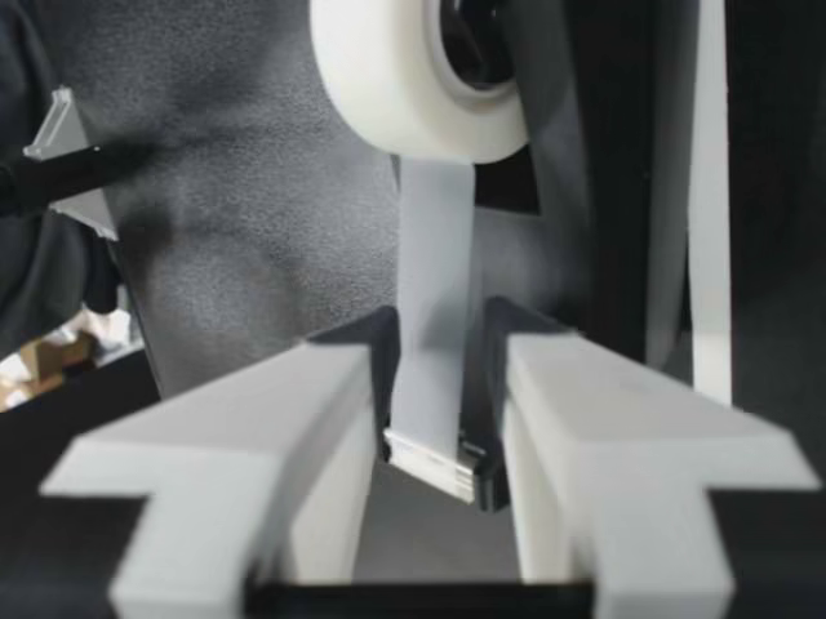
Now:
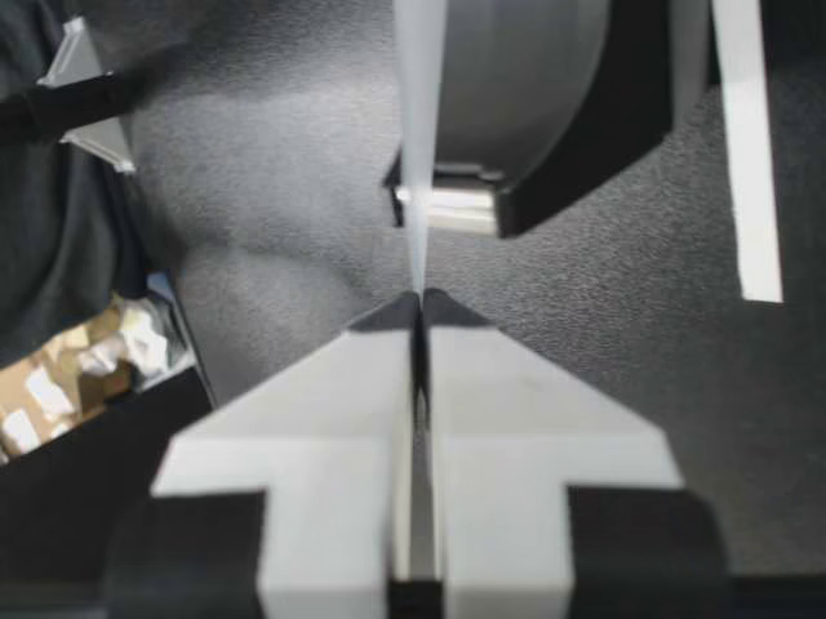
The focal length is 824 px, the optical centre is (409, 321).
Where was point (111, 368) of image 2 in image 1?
[71, 338]
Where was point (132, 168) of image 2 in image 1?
[113, 234]
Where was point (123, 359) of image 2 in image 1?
[84, 330]
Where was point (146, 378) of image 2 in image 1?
[106, 351]
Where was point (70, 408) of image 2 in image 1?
[27, 374]
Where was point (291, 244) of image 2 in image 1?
[269, 346]
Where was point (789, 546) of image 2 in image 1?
out of view
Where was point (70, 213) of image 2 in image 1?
[42, 229]
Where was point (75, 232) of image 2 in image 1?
[47, 248]
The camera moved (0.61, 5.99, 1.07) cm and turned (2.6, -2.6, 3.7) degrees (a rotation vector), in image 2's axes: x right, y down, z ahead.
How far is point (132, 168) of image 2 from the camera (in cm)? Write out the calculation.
Same point in image 1: (113, 234)
Lens distortion: small
With the camera's turn undone = (113, 234) rotated by (-2.6, 2.6, -3.7) degrees = (152, 290)
Disparity in y = 290 - 168 = 122 px
Pixels from centre = 290 - 321 = -31 px
Depth = (focal length * move down - pixels from centre * move ahead) / disparity = (824 * 5.99 - (-31) * 1.07) / 122 = (4935.76 - (-33.17)) / 122 = 4968.93 / 122 = 40.7 cm
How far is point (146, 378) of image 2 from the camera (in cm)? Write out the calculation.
Same point in image 1: (106, 351)
Lens distortion: small
With the camera's turn undone = (106, 351) rotated by (-2.6, 2.6, -3.7) degrees = (151, 406)
Disparity in y = 406 - 378 = 28 px
Pixels from centre = 406 - 321 = 85 px
Depth = (focal length * move down - pixels from centre * move ahead) / disparity = (824 * 5.99 - 85 * 1.07) / 28 = (4935.76 - 90.95) / 28 = 4844.81 / 28 = 173.0 cm
